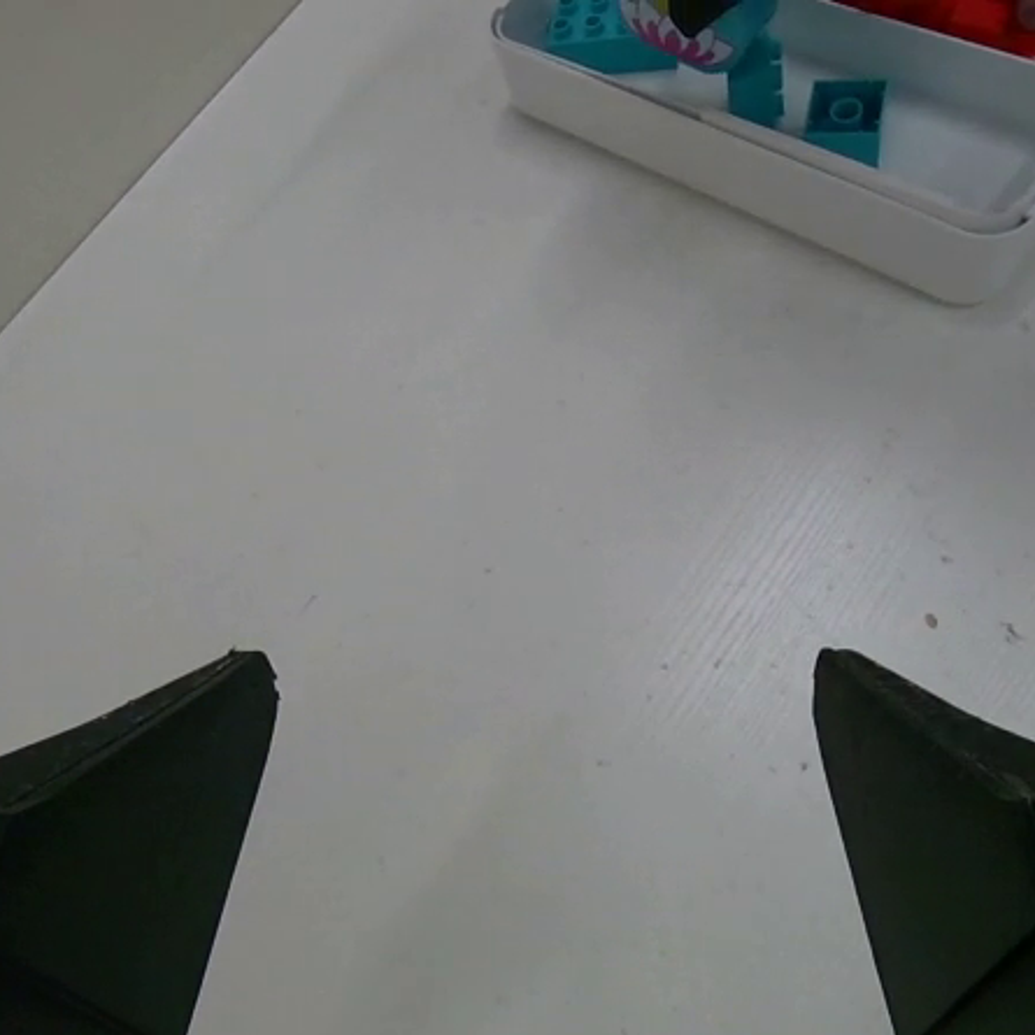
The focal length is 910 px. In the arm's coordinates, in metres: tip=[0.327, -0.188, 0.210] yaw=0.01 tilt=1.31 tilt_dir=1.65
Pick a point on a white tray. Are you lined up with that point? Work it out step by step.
White tray: pixel (996, 138)
Going straight down, the gripper lands at: (693, 827)
Error right in the picture ≈ 0.148 m
Error up in the picture ≈ 0.275 m
Picture right, in the arm's axes = (cos(yaw), sin(yaw)) = (cos(0.01), sin(0.01)) = (1.000, 0.010)
Picture up, in the arm's axes = (-sin(yaw), cos(yaw)) = (-0.010, 1.000)
Move = error right · picture right + error up · picture up = 0.148 · (1.000, 0.010) + 0.275 · (-0.010, 1.000) = (0.145, 0.276) m
Target = tip + move = (0.327, -0.188) + (0.145, 0.276) = (0.472, 0.088) m
Distance to move = √(0.145² + 0.276²) = 0.312 m
Lined up (within 0.02 m)? 0.312 ≥ 0.02, so no
